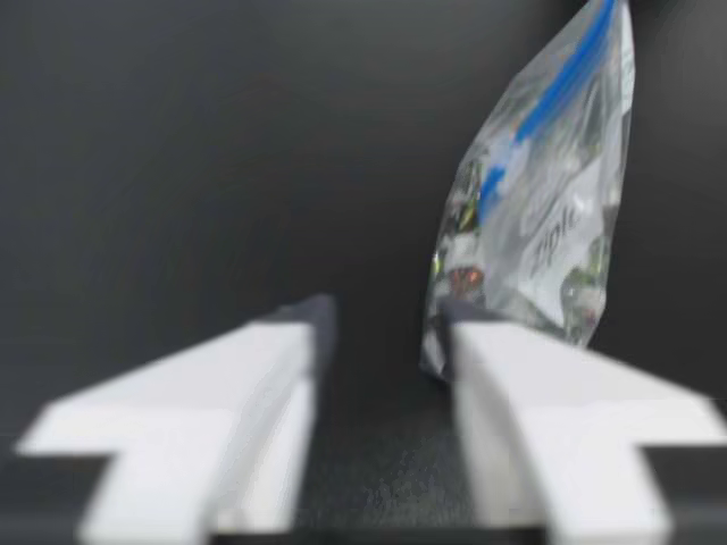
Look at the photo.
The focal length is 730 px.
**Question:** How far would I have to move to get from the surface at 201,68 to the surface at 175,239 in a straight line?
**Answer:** About 3.4 inches

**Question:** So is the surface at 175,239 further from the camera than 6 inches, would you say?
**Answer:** Yep

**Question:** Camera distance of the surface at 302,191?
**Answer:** About 13.1 inches

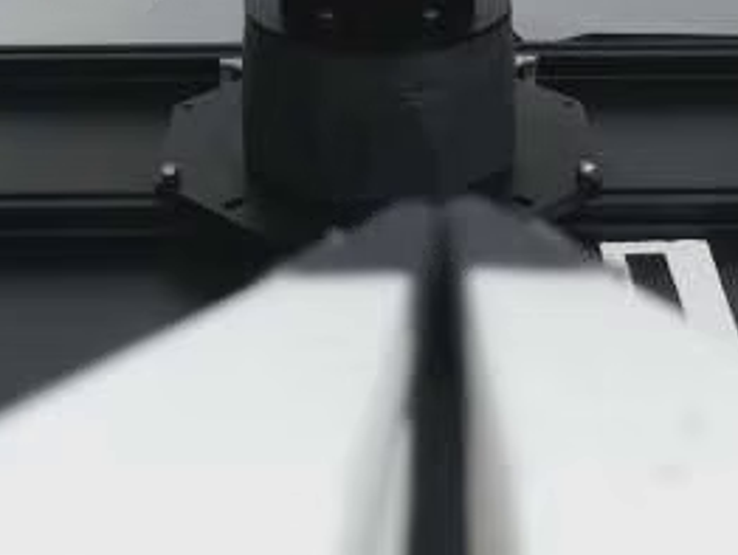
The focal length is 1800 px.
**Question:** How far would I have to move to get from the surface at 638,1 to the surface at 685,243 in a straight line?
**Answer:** About 12.5 inches

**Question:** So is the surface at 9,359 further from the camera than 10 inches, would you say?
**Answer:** Yep

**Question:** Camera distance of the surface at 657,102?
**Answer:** About 33.4 inches

